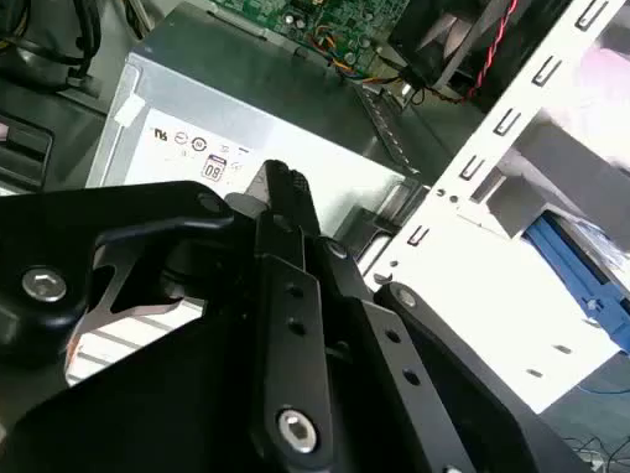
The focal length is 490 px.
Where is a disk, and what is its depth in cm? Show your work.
Pixel: (589, 289)
Edges: (575, 297), (603, 275)
Span in pixels = sqrt((603 - 575)^2 + (297 - 275)^2) = 36 px
Actual span: about 2.1 cm
Depth = focal length * actual span / span in pixels = 490 * 2.1 / 36 = 28.6 cm
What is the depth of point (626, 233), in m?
0.26
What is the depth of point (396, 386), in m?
0.08
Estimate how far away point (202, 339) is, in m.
0.08
